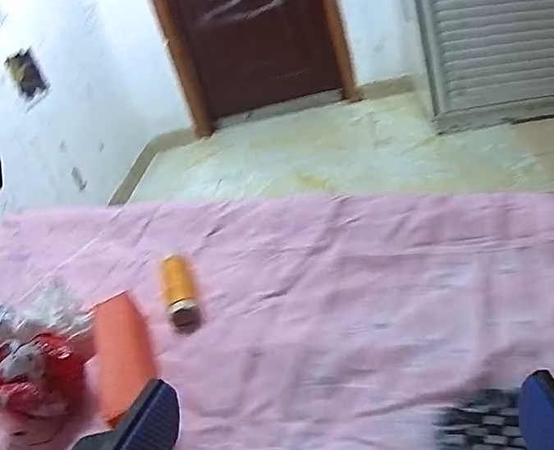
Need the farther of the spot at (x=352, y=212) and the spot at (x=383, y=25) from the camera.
the spot at (x=383, y=25)
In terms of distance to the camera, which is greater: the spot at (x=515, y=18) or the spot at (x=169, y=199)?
the spot at (x=169, y=199)
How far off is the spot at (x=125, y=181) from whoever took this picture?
2.40 m
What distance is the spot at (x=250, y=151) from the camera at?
2.40 m
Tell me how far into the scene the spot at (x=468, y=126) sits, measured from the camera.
1.98 m
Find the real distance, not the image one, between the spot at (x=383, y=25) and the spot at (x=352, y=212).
2.32 m
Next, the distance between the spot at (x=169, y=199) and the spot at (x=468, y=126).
1.34 m
